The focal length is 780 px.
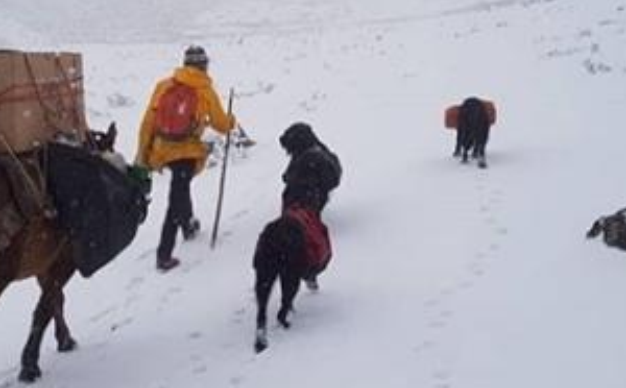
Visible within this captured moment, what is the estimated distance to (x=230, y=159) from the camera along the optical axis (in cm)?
1244

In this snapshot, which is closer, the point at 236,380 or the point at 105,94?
the point at 236,380

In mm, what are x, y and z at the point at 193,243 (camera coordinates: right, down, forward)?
(-1335, 539, 8630)

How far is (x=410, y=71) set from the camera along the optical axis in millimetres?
20234

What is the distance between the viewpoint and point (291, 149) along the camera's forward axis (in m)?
8.13

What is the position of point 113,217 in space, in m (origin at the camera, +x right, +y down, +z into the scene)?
(-1.45, 0.17, 5.61)

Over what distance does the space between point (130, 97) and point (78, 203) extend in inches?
595

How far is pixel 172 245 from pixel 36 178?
264 centimetres

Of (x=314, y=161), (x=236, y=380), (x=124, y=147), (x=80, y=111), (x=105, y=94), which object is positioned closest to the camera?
(x=236, y=380)

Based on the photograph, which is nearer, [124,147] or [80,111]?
[80,111]

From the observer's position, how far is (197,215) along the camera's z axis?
31.9 ft

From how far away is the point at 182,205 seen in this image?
794 centimetres

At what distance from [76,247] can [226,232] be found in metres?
3.36

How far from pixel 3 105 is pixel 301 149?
3554mm

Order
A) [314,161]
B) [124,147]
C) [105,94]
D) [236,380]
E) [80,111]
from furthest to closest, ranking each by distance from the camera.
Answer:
[105,94] → [124,147] → [314,161] → [80,111] → [236,380]

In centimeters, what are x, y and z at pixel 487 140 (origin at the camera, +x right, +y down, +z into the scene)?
(234, -73, 1059)

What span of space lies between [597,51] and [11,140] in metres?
15.4

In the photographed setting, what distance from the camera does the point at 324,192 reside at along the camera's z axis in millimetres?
7559

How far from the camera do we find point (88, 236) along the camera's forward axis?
5.49 meters

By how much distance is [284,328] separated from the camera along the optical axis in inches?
234

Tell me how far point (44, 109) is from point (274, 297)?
2451mm

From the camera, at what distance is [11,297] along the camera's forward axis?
25.7ft

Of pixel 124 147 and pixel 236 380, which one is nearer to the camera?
pixel 236 380
